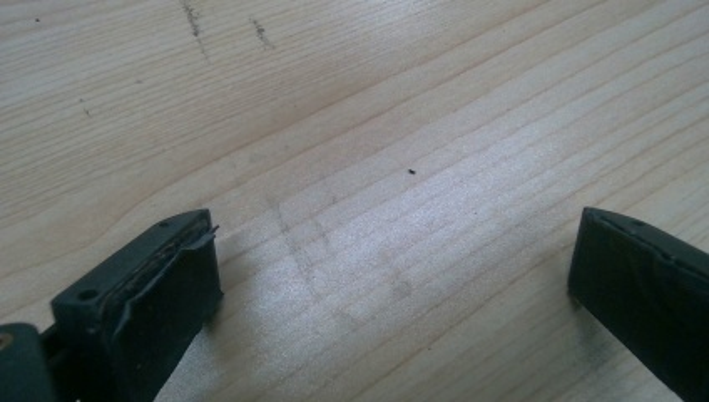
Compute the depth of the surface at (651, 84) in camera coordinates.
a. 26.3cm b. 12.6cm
b
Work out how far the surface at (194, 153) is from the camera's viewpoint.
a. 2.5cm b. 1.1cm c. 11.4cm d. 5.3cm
c
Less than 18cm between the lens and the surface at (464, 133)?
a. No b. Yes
b
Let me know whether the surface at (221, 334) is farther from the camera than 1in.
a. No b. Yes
b
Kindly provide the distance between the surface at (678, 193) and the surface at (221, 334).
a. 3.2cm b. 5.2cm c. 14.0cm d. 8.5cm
c
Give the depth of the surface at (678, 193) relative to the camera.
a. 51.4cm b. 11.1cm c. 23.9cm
b
